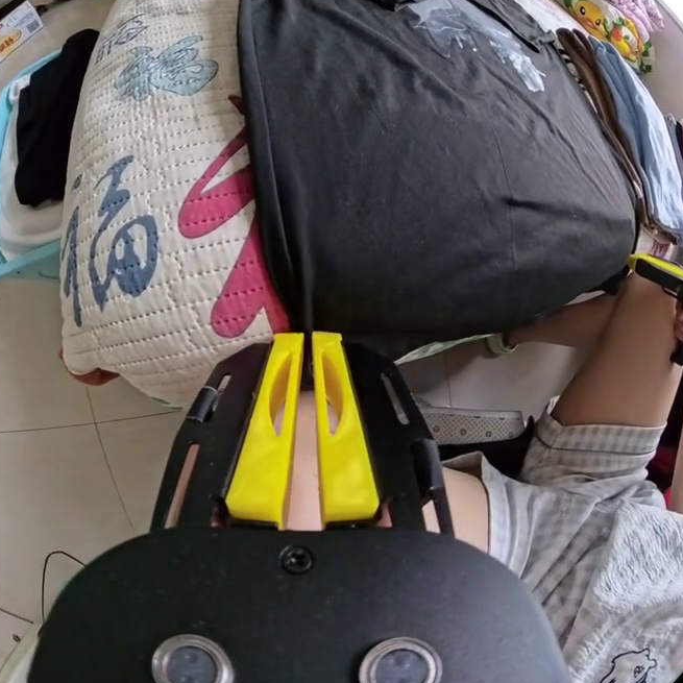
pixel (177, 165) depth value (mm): 148
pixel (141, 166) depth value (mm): 142
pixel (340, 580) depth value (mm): 44
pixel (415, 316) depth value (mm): 205
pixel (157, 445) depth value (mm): 630
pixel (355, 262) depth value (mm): 171
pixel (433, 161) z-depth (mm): 186
